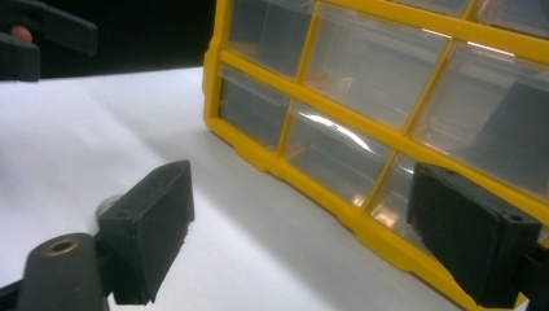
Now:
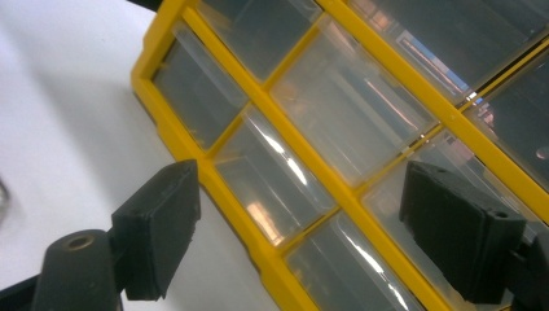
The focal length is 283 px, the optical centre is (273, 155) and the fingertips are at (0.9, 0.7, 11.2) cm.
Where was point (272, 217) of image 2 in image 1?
[348, 184]
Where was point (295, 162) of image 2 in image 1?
[346, 130]
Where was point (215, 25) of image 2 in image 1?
[246, 53]
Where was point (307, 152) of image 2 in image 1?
[351, 116]
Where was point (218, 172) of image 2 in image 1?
[292, 165]
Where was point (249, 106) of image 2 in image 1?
[292, 102]
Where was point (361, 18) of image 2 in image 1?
out of view
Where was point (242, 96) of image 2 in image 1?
[284, 96]
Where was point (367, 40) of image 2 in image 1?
[357, 4]
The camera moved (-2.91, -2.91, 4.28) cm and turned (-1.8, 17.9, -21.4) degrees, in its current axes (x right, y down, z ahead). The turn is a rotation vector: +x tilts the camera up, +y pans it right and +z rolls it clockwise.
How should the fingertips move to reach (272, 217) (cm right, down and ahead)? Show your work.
In image 1: (348, 184)
Lens distortion: small
Corrected for the turn = (348, 184) rotated by (1.8, -17.9, 21.4) degrees = (246, 183)
Disparity in y = 183 − 217 = -34 px
Pixels from centre = 183 − 155 = 28 px
Depth = (focal length × move down − pixels from centre × move ahead) ÷ disparity = (283 × (-2.91) − 28 × 4.28) ÷ (-34) = (-823.53 − 119.84) ÷ (-34) = -943.37 ÷ (-34) = 27.7 cm
Right of the camera = (x − centre x) × depth ÷ focal length = (272 − 273) × 27.7 ÷ 283 = -0.1 cm
Down from the camera = (y − centre y) × depth ÷ focal length = (217 − 155) × 27.7 ÷ 283 = 6.1 cm
Offset = (right, down, depth) − fingertips = (-0.1, 6.1, 27.7) − (0.9, 0.7, 11.2) = (-1.0, 5.4, 16.5) cm
If I closed now, would that point be between the fingertips? no
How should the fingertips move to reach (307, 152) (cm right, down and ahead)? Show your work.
In image 1: (351, 116)
Lens distortion: small
Corrected for the turn = (351, 116) rotated by (1.8, -17.9, 21.4) degrees = (273, 123)
Disparity in x = 273 − 307 = -34 px
Pixels from centre = 273 − 273 = 0 px
Depth = (focal length × move right − pixels from centre × move ahead) ÷ disparity = (283 × (-2.91) − 0 × 4.28) ÷ (-34) = (-823.53 − 0) ÷ (-34) = -823.53 ÷ (-34) = 24.2 cm
Right of the camera = (x − centre x) × depth ÷ focal length = (307 − 273) × 24.2 ÷ 283 = 2.9 cm
Down from the camera = (y − centre y) × depth ÷ focal length = (152 − 155) × 24.2 ÷ 283 = -0.3 cm
Offset = (right, down, depth) − fingertips = (2.9, -0.3, 24.2) − (0.9, 0.7, 11.2) = (2.0, -1.0, 13.0) cm
If I closed now, would that point be between the fingertips? no
